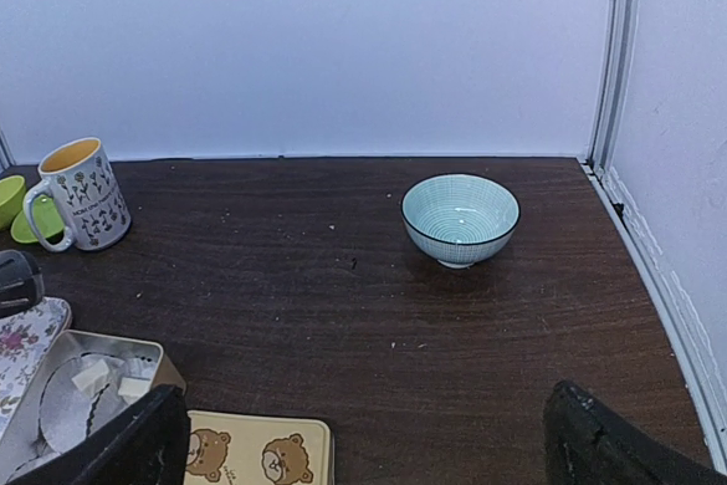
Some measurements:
If the camera pans right, does the mug leave the frame later or earlier than whatever is at the centre right now?

Earlier

If the image gets a direction arrow showing which way the gripper must move to reach the mug, does it point left or right?

Left

